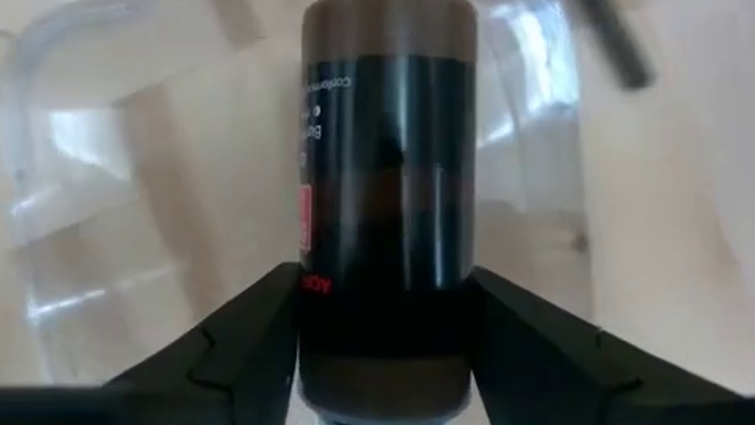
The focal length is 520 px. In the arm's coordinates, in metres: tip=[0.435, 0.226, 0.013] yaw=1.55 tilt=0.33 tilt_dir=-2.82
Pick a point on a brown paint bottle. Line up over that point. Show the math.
Brown paint bottle: pixel (384, 195)
Where the gripper would land: (383, 285)
Offset right in the picture ≈ 0.001 m
Offset up in the picture ≈ 0.019 m
Picture right, in the arm's axes = (cos(yaw), sin(yaw)) = (cos(1.55), sin(1.55)) = (0.021, 1.000)
Picture up, in the arm's axes = (-sin(yaw), cos(yaw)) = (-1.000, 0.021)
Move = offset right × picture right + offset up × picture up = 0.001 × (0.021, 1.000) + 0.019 × (-1.000, 0.021) = (-0.019, 0.001) m
Goal = tip + move = (0.435, 0.226) + (-0.019, 0.001) = (0.416, 0.227) m
Distance to move = √((-0.019)² + 0.001²) = 0.019 m
Already lined up (within 0.02 m)? 0.019 < 0.02, so yes
